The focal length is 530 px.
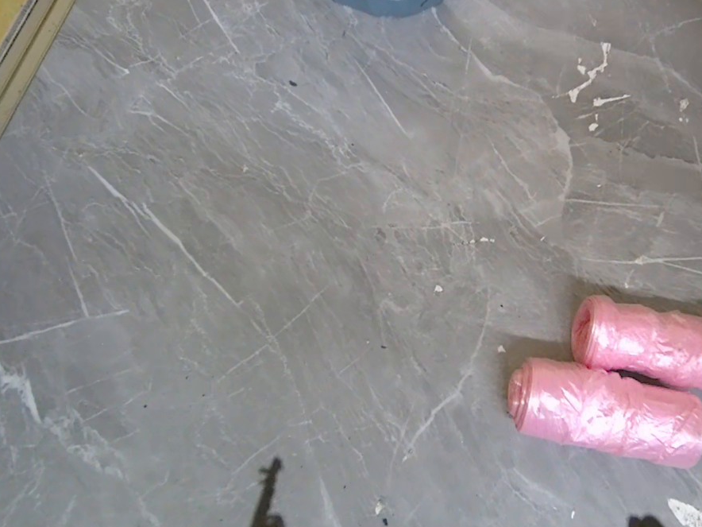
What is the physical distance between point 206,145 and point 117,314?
10.7 cm

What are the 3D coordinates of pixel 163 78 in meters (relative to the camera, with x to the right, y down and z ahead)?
(-0.116, -0.113, 0.371)

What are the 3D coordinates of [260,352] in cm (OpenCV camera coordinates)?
(-4.6, 4.5, 31.2)

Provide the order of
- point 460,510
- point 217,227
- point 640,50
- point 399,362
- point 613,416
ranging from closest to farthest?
point 613,416
point 460,510
point 399,362
point 217,227
point 640,50

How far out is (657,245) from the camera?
31.5cm

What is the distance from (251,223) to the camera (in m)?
0.336

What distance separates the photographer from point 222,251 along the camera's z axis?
1.089 feet

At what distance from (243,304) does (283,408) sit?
0.199 feet

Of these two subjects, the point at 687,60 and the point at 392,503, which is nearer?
the point at 392,503

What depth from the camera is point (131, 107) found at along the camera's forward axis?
365 millimetres

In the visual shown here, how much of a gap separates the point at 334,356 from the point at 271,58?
19.5cm

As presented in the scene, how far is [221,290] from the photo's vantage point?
0.325 m

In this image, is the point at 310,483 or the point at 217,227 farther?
the point at 217,227

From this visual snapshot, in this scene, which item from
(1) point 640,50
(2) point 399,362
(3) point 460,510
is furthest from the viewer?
(1) point 640,50

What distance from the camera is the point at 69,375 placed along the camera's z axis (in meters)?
0.315

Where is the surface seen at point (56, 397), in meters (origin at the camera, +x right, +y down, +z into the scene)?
(-0.147, 0.064, 0.313)

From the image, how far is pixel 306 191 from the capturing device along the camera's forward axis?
13.43 inches

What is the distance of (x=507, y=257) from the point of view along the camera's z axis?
1.046ft

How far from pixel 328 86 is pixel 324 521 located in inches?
9.77

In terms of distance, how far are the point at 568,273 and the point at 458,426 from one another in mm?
111

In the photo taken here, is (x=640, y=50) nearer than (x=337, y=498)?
No

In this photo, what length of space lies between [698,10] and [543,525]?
1.226 ft

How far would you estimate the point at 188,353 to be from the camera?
0.315m
